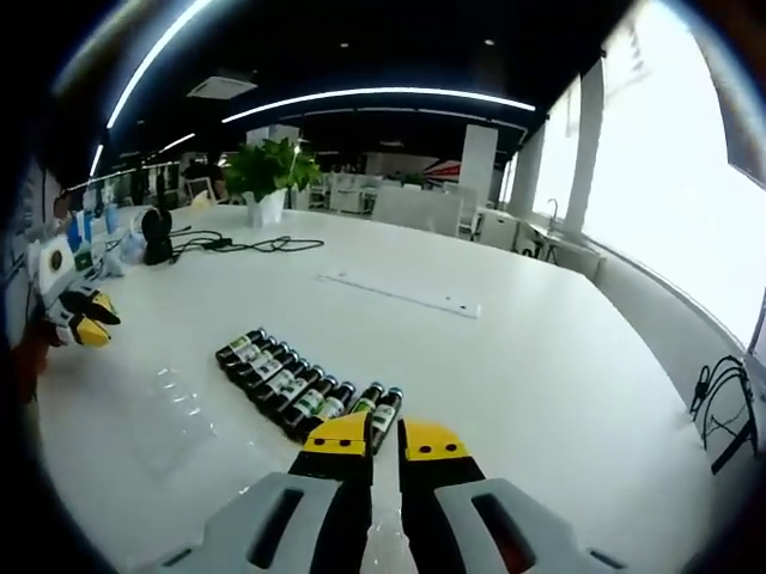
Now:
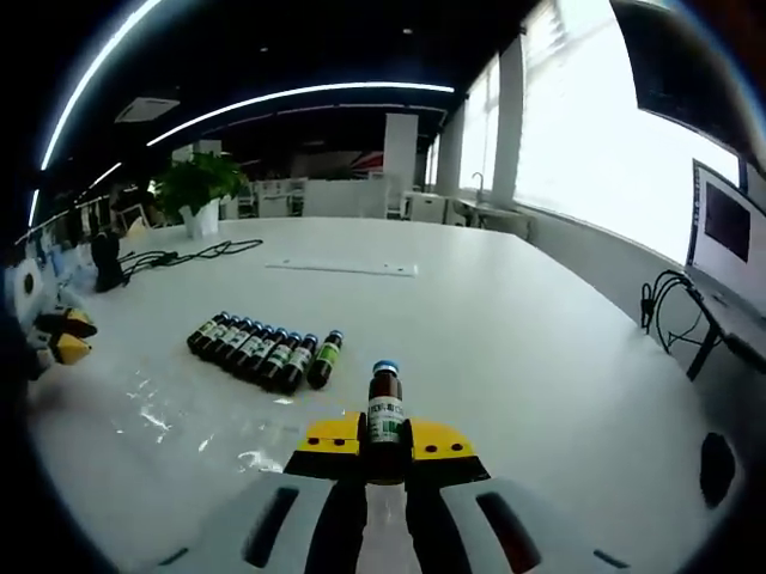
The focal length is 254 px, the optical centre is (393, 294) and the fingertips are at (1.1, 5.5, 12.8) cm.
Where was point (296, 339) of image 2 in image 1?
[331, 383]
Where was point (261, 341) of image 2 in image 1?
[293, 378]
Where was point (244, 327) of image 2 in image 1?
[279, 353]
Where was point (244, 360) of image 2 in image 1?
[270, 397]
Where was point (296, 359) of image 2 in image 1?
[325, 412]
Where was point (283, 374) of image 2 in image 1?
[307, 427]
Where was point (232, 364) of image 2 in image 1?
[257, 396]
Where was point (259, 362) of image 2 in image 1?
[284, 405]
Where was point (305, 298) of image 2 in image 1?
[354, 327]
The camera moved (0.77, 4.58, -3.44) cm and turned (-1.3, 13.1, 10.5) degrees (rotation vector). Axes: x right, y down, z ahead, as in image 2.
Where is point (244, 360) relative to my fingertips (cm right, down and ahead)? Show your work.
Same point in image 1: (270, 397)
Lens distortion: too large to triangulate
Estimated depth ~ 19.9 cm
Right of the camera ~ -13.6 cm
Down from the camera ~ 6.0 cm
Offset = (right, down, depth) - fingertips = (-13.6, 6.0, 19.9) - (1.1, 5.5, 12.8) = (-14.7, 0.5, 7.1) cm
Between the fingers? no
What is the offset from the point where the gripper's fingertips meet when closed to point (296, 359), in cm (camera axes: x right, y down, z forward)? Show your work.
Same point in image 1: (325, 412)
Lens distortion: too large to triangulate
Estimated depth ~ 20.6 cm
Right of the camera ~ -8.5 cm
Down from the camera ~ 5.7 cm
Offset = (right, down, depth) - fingertips = (-8.5, 5.7, 20.6) - (1.1, 5.5, 12.8) = (-9.6, 0.2, 7.8) cm
Between the fingers? no
